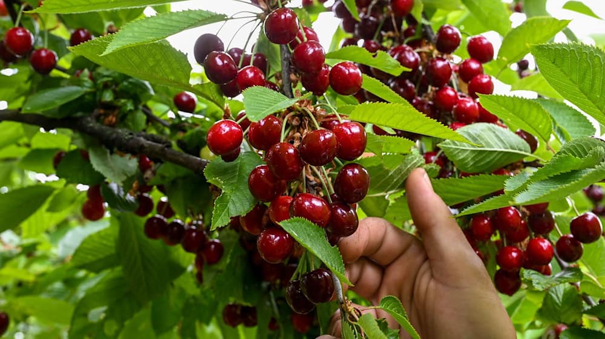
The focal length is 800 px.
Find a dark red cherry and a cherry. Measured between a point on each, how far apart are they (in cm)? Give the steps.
Dark red cherry: pixel (350, 140), depth ≈ 49.5 cm
Cherry: pixel (310, 209), depth ≈ 48.5 cm
Offset in the image plane ≈ 4.9 cm
Depth offset = 49.5 − 48.5 = 1.0 cm
Total distance = √(offset in the image plane² + depth offset²) = √(4.9² + 1.0²) = 5.0 cm
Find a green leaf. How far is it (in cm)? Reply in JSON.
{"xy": [160, 28], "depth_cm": 49.1}
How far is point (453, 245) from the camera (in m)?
0.598
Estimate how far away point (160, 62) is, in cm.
52.6
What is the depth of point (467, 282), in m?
0.589
